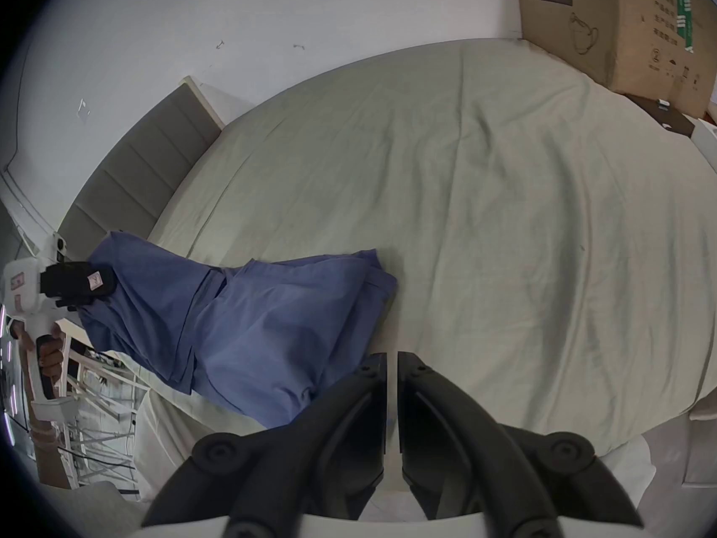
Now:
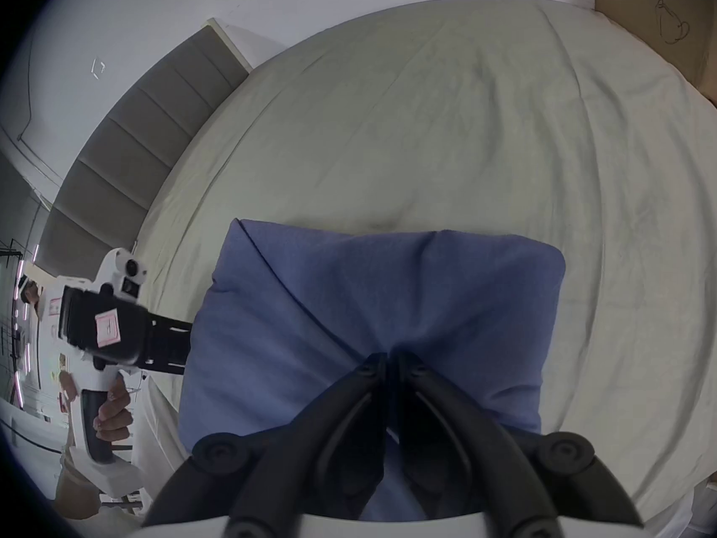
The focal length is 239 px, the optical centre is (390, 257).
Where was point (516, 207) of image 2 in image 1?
[386, 230]
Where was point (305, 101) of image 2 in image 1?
[268, 166]
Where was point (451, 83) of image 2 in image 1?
[364, 148]
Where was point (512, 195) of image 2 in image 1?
[385, 223]
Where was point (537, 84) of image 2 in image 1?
[425, 137]
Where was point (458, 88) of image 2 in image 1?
[367, 152]
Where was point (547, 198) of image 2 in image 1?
[407, 221]
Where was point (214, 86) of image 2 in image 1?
[192, 142]
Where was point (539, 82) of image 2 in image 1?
[427, 135]
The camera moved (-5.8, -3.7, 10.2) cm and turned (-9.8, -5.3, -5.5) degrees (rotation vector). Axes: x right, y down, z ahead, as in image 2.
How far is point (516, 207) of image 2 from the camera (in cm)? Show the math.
Match in image 1: (386, 230)
Lens distortion: too large to triangulate
Depth by eye ≈ 13.8 cm
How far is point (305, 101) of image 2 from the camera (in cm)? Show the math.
Match in image 1: (268, 166)
Lens distortion: too large to triangulate
Depth by eye ≈ 30.2 cm
